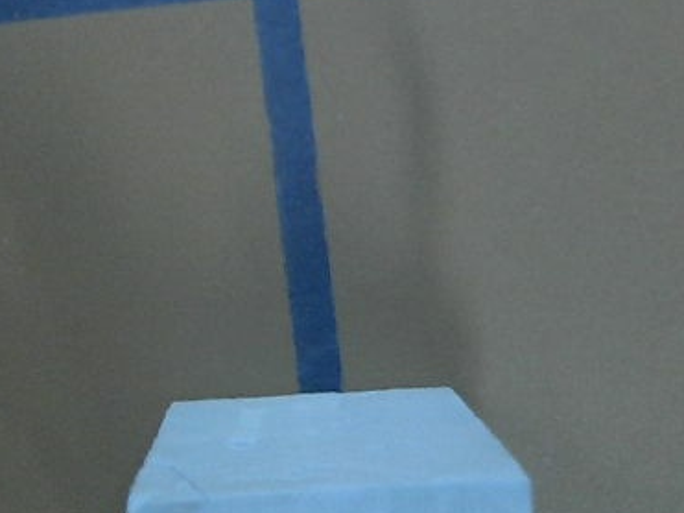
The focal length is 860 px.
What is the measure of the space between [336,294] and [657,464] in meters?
0.08

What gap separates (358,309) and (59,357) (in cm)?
6.6

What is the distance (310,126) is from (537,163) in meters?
0.05

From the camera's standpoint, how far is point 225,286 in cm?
18.8

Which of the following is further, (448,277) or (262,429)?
(448,277)

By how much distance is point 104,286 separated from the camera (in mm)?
186

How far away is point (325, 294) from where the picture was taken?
190 mm

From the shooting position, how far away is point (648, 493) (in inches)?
7.93

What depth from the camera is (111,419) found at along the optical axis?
18.9 cm

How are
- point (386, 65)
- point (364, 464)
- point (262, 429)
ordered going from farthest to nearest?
point (386, 65) > point (262, 429) > point (364, 464)

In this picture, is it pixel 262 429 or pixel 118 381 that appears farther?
pixel 118 381

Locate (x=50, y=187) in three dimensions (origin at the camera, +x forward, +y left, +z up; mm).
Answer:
(183, 63, 15)

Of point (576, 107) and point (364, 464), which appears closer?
point (364, 464)

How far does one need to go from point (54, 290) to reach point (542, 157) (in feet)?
0.36

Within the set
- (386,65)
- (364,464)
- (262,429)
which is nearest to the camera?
(364,464)

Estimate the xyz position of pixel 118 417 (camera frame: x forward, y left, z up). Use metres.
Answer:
(0.189, 0.048, -0.035)

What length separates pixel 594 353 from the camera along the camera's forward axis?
19.7 centimetres

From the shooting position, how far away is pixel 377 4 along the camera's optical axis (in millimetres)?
185

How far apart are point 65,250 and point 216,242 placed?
32 millimetres

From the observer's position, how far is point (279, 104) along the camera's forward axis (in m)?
0.18

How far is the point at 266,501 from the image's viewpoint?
0.13m

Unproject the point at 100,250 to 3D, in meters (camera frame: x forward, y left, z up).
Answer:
(0.185, 0.052, 0.001)

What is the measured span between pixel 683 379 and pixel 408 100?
0.09 meters
